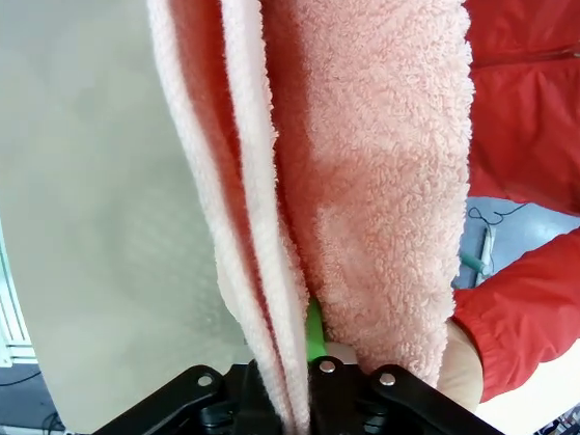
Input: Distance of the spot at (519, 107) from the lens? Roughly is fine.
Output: approx. 0.36 meters
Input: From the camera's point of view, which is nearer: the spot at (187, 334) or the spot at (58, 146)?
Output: the spot at (58, 146)
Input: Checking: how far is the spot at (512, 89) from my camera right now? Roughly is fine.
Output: approx. 0.36 meters
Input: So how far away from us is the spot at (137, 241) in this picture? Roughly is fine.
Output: approx. 0.49 meters
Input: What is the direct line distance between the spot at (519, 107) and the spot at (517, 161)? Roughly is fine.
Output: approx. 0.08 meters
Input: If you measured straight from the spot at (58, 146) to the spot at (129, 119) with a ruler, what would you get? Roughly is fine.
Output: approx. 0.10 meters
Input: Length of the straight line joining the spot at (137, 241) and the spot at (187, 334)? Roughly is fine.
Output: approx. 0.17 meters
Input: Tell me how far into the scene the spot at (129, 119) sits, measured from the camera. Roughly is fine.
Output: approx. 0.44 meters
